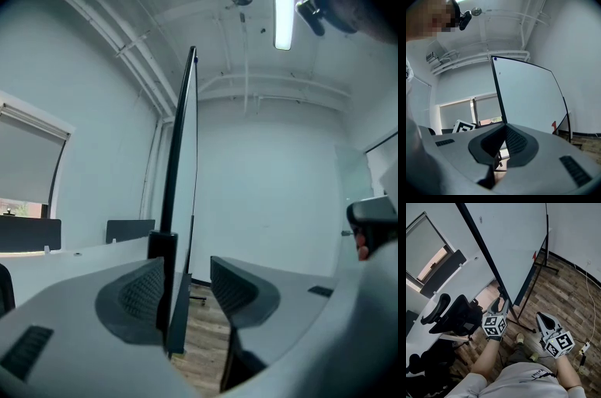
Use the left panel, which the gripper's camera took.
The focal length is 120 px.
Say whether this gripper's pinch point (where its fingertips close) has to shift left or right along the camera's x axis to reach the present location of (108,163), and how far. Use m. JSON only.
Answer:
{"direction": "left", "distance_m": 0.960}

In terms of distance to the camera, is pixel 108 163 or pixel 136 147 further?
pixel 136 147

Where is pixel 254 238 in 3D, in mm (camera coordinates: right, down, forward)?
(824, 572, 1623)

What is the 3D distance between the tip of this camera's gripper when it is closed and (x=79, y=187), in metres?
1.27

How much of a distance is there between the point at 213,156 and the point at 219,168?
24.8cm

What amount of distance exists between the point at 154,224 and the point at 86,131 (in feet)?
4.86

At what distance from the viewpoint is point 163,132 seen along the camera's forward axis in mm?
1916

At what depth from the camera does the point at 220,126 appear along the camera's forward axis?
194.2 centimetres

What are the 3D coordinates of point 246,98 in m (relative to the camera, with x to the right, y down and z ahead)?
(0.781, -1.542, 1.458)

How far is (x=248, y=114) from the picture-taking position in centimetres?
184.8

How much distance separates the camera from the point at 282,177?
5.332ft

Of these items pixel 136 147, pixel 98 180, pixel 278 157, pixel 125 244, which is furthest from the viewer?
pixel 278 157

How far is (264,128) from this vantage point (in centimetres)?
175.8

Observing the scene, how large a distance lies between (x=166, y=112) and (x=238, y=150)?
141.4 cm

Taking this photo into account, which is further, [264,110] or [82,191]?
[264,110]

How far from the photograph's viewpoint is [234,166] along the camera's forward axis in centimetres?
180.7

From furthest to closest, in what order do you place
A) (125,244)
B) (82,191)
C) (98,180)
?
(125,244) > (98,180) > (82,191)

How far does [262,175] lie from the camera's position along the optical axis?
169.5 centimetres

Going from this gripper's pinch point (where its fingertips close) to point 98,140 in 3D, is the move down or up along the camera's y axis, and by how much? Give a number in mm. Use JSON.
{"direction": "up", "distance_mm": 667}

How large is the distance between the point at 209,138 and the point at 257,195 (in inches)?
49.84

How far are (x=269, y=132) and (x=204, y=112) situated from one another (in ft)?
4.19

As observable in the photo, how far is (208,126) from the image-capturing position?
1.99 m

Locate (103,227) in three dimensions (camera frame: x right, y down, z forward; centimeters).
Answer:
(-100.0, 30.3, 97.9)

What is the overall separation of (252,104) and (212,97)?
780 millimetres

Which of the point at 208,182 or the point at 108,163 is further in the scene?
the point at 208,182

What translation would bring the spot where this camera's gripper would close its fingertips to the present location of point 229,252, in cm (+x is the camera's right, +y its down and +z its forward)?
(47.8, 74.5, 156.3)

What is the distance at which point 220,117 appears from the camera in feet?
6.44
